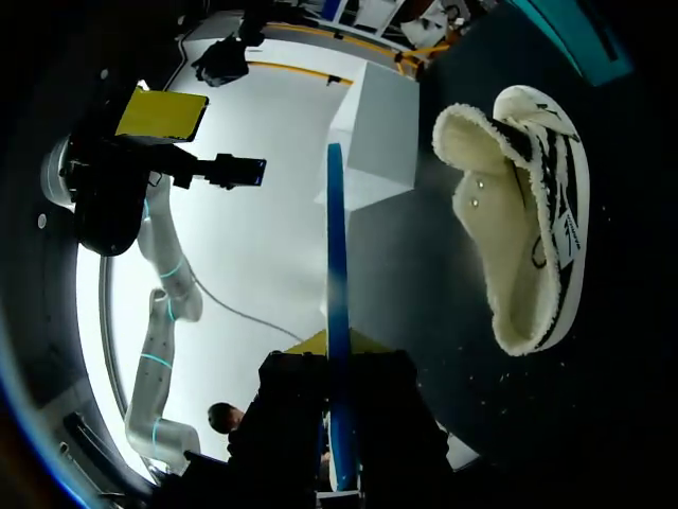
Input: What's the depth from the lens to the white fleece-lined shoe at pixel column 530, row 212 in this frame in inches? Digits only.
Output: 6.2
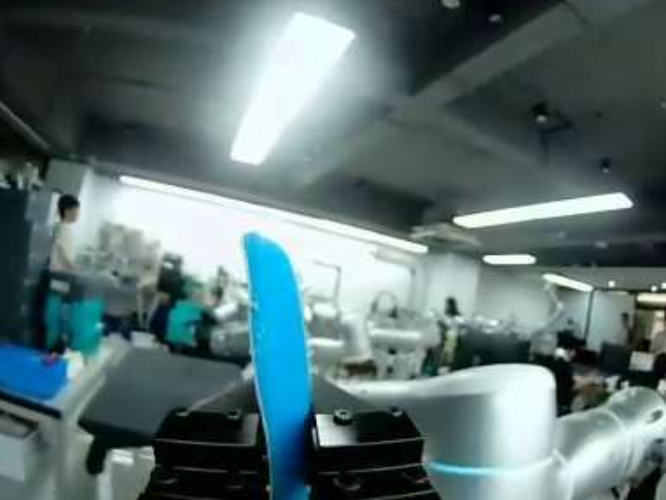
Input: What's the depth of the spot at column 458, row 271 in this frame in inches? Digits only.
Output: 236.1
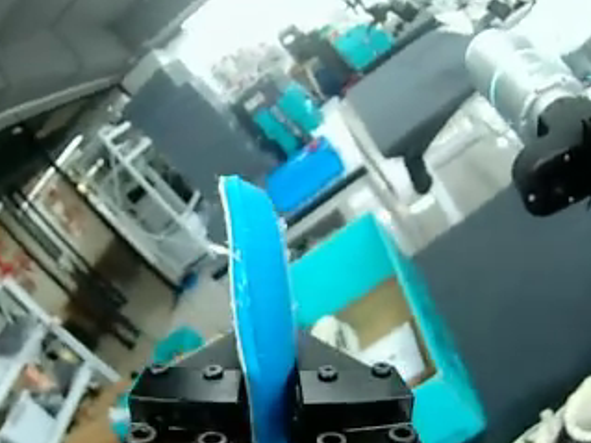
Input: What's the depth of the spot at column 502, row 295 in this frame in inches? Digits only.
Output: 21.6
